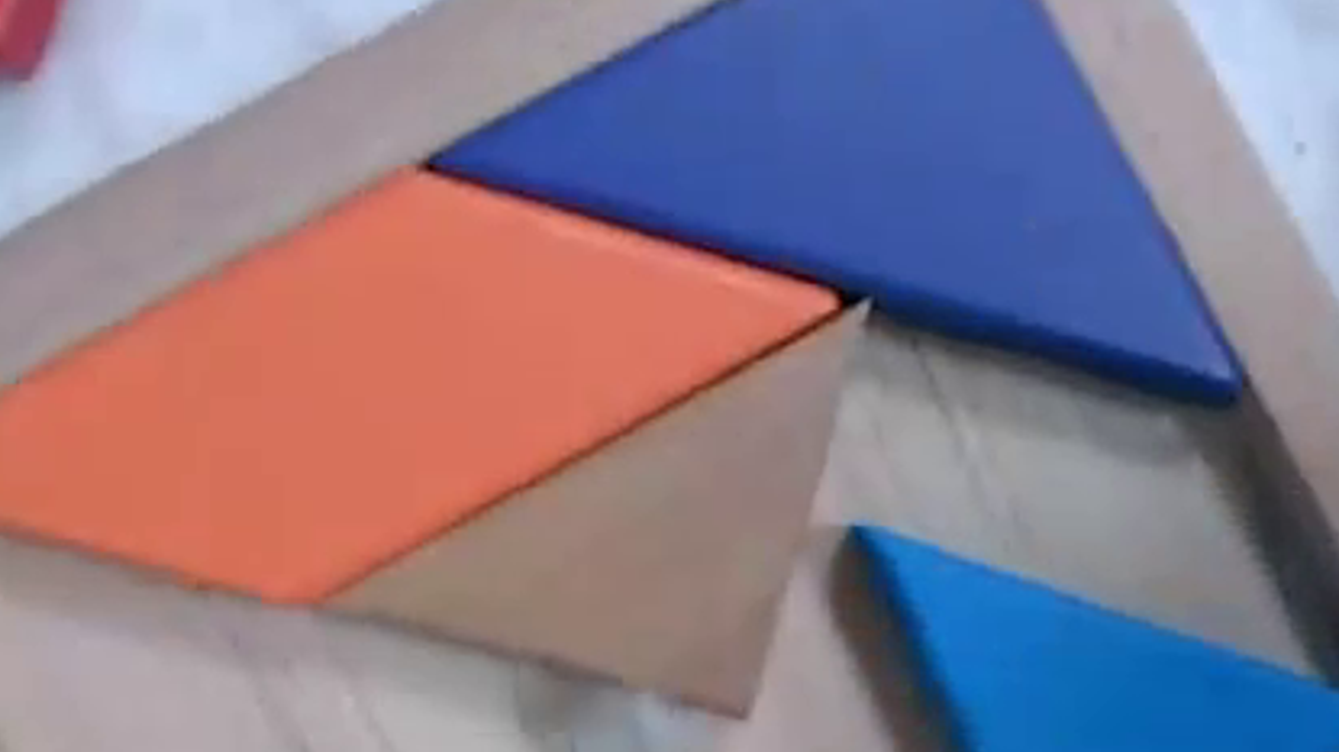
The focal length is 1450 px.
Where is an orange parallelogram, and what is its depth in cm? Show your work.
Location: (333, 382)
Opposite edges: (267, 249), (425, 541)
Span in pixels = sqrt((425 - 267)**2 + (541 - 249)**2) = 332 px
True span ~ 2.6 cm
Depth = focal length * true span / span in pixels = 1450 * 2.6 / 332 = 11.4 cm
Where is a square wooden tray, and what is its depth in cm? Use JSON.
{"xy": [288, 162], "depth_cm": 11.5}
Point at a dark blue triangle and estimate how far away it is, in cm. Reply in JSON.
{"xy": [882, 108], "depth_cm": 11.7}
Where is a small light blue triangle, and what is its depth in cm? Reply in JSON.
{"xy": [1095, 711], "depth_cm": 12.0}
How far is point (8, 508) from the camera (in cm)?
11.2
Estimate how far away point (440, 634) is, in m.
0.117
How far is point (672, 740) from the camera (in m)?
0.126
